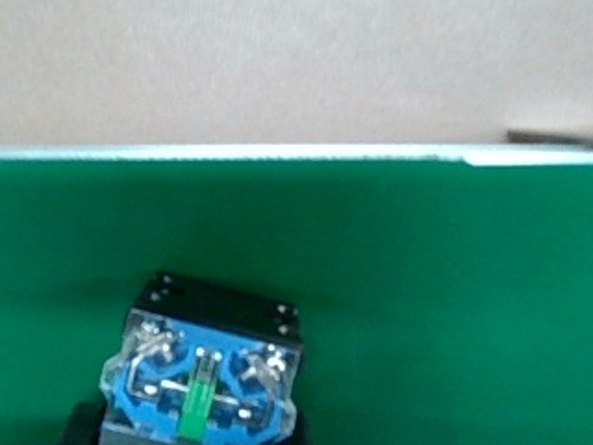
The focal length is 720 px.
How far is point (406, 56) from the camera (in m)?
0.216
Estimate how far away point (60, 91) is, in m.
0.225
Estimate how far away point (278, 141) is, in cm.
22.2
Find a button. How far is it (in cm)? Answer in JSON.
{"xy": [201, 406], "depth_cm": 13.5}
